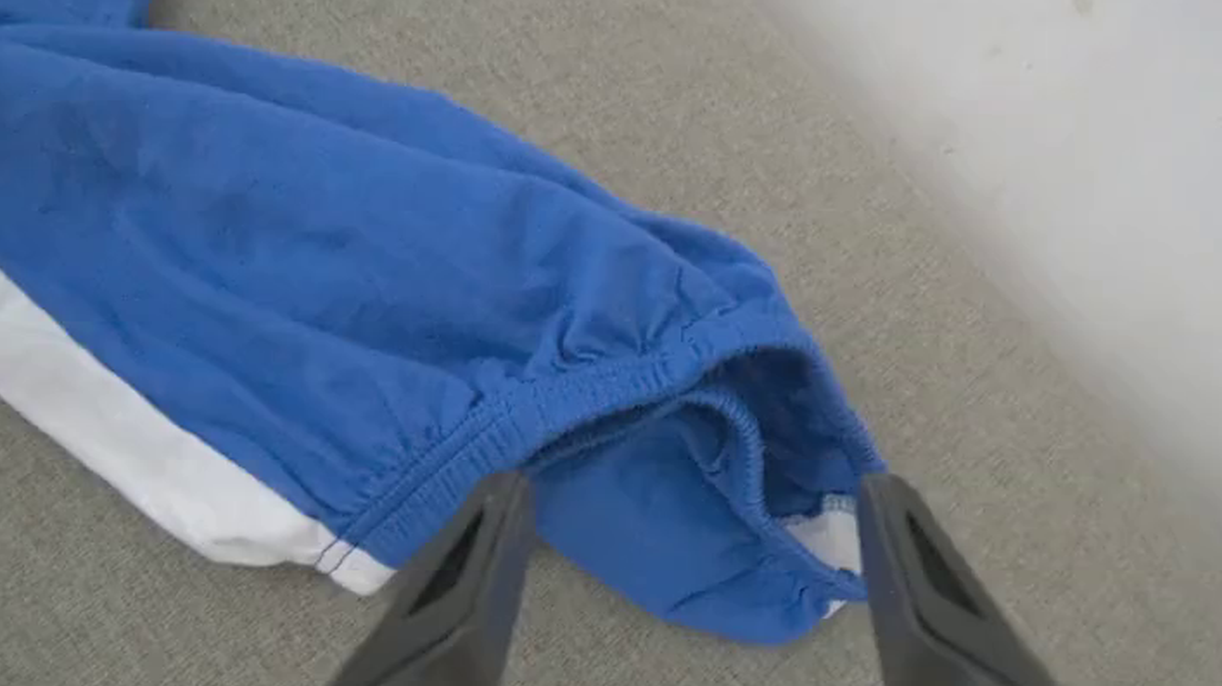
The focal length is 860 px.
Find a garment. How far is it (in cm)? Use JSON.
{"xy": [322, 310], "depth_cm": 23.5}
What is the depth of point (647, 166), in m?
0.321
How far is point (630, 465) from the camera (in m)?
0.242
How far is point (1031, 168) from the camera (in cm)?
40.7
